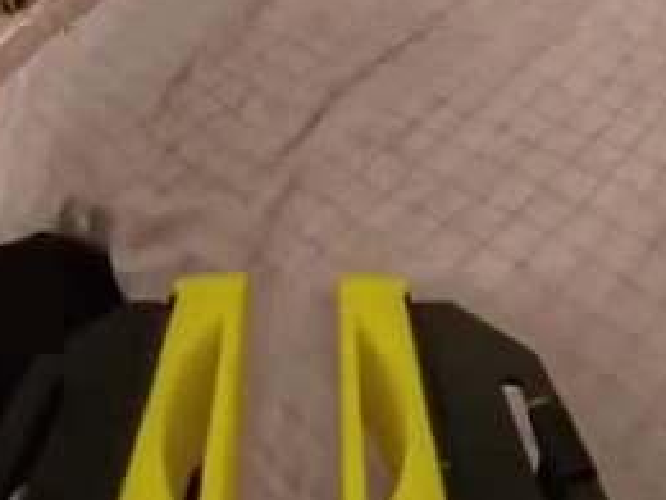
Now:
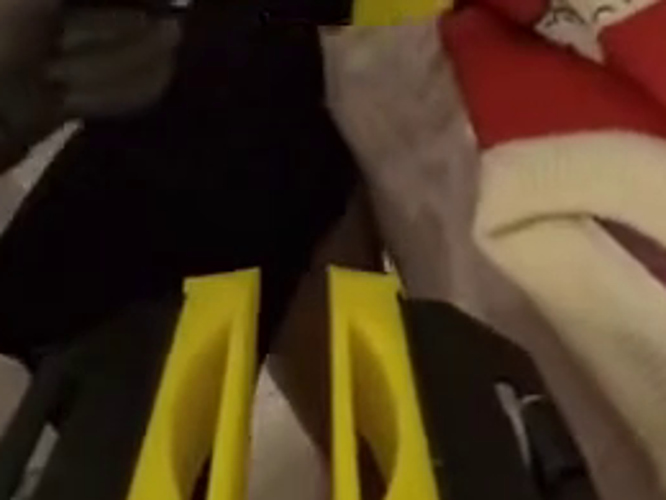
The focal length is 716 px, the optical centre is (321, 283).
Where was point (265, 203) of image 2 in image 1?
out of view
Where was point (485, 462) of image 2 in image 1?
on the gripper
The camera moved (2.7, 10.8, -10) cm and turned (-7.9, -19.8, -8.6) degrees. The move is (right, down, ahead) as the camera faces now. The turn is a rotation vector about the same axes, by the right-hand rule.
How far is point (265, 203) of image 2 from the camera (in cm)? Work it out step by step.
Same point in image 1: out of view, so can't triangulate
Depth by eye ≈ 39.0 cm
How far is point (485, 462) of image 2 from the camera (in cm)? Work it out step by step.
Same point in image 1: it moves with the camera, so can't triangulate
Depth by eye ≈ 8.3 cm
